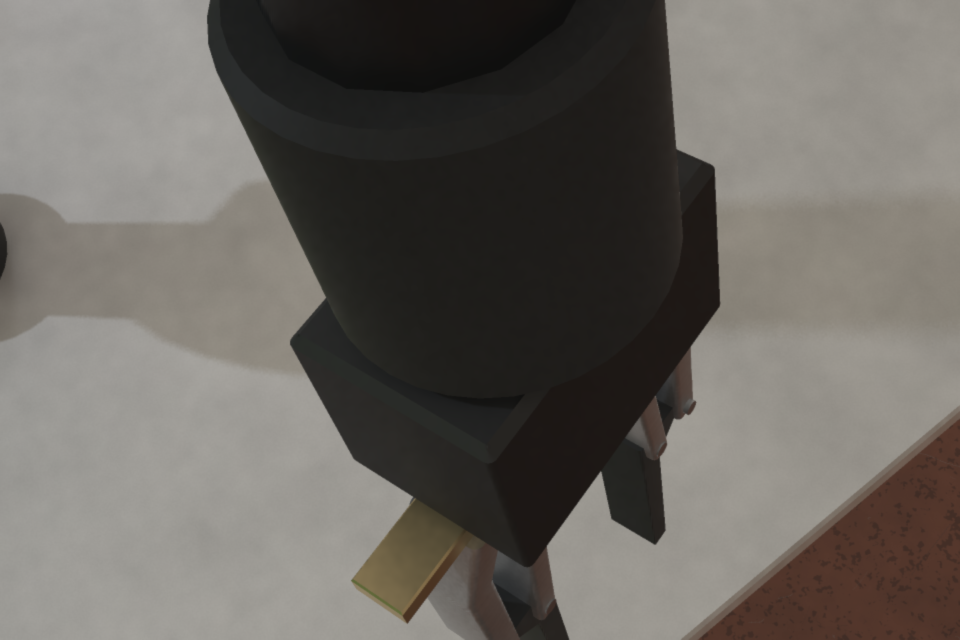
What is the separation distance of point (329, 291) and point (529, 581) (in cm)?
12.4

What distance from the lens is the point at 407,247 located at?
206 mm

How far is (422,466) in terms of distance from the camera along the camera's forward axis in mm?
273

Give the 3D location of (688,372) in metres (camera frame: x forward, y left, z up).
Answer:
(0.363, -0.056, -0.014)

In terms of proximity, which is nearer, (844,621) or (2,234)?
(2,234)

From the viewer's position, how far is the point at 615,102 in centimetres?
19.6

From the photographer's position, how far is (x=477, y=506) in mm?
270

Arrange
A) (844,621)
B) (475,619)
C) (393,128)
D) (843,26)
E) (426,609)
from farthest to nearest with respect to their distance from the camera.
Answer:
(844,621), (843,26), (426,609), (475,619), (393,128)

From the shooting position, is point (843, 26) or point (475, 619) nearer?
point (475, 619)

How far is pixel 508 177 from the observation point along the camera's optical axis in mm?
193

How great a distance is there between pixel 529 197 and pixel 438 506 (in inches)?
4.32

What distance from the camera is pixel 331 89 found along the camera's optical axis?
0.193 metres

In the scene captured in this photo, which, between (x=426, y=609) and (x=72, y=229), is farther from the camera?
(x=72, y=229)

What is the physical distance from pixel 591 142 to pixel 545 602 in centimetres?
18.0

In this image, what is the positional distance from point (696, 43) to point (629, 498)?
415 mm

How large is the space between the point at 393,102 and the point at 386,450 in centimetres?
10.8

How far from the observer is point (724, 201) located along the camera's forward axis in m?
0.706

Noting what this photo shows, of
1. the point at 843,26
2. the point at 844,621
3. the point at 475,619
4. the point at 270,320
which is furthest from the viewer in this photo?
the point at 844,621

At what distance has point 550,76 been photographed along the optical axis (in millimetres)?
187

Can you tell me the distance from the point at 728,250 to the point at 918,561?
66.4 cm

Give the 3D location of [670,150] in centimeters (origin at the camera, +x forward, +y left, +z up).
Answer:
(22.6, -3.2, 2.8)

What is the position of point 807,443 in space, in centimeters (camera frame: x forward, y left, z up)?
(64.3, -15.5, -5.9)

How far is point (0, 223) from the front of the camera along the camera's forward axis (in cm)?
70.4
